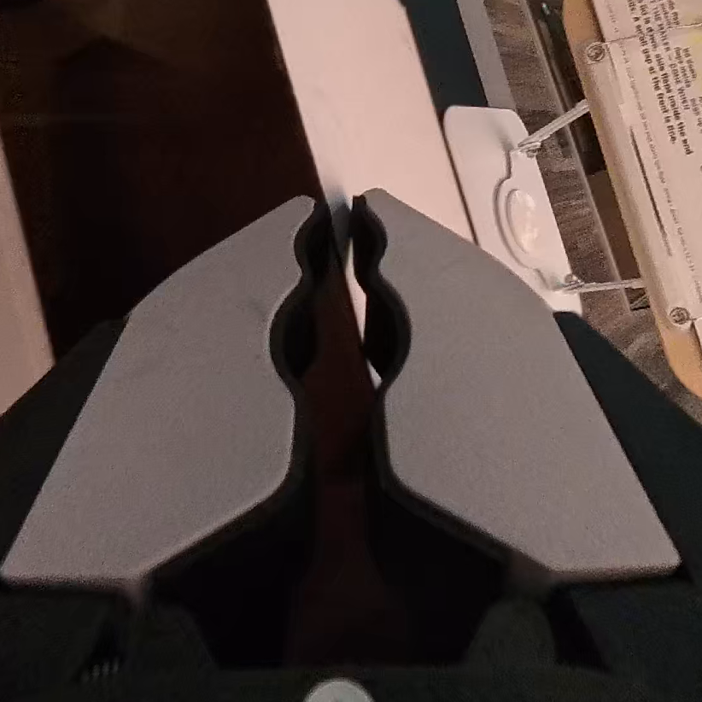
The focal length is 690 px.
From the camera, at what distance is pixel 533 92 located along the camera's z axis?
8.638 feet

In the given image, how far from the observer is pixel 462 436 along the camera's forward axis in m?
0.080

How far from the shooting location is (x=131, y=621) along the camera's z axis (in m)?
0.066

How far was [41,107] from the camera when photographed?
23.3 centimetres
